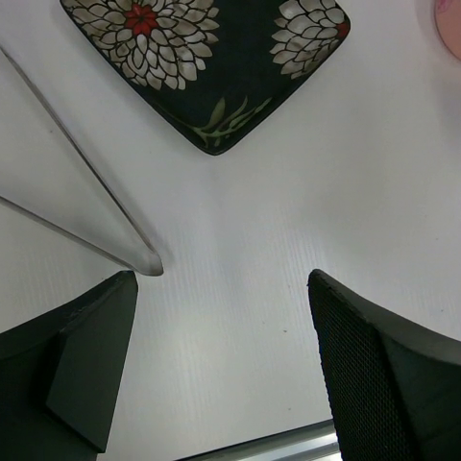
### Euclidean distance, fingertips → the dark floral plate at pixel (215, 64)?
Approximately 254 mm

